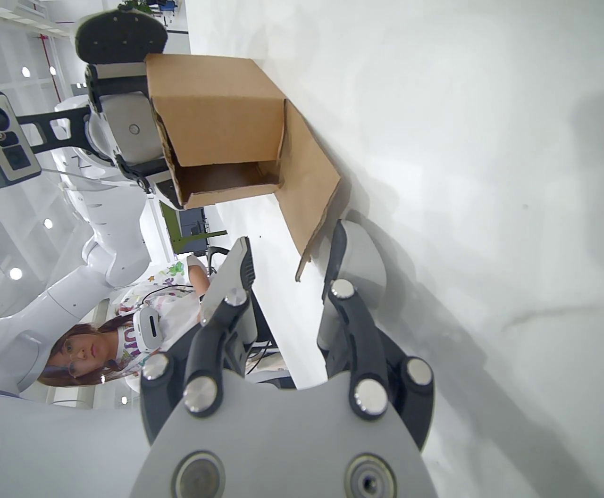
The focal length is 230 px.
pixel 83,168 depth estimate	28 cm.
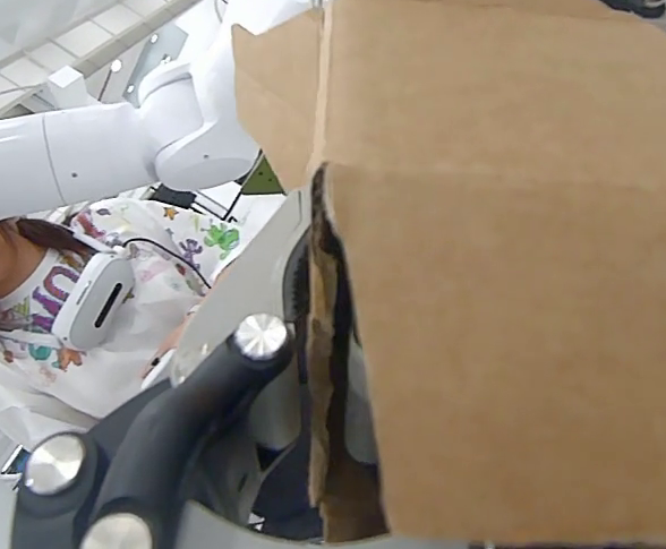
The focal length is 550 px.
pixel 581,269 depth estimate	6 cm.
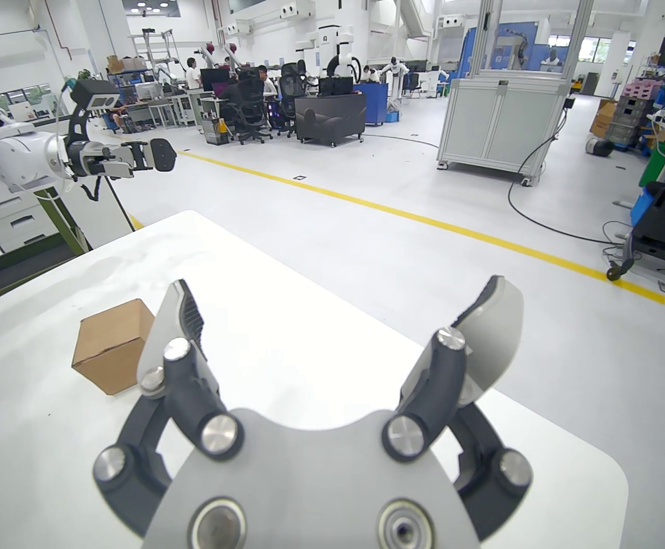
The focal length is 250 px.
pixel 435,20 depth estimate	489 cm.
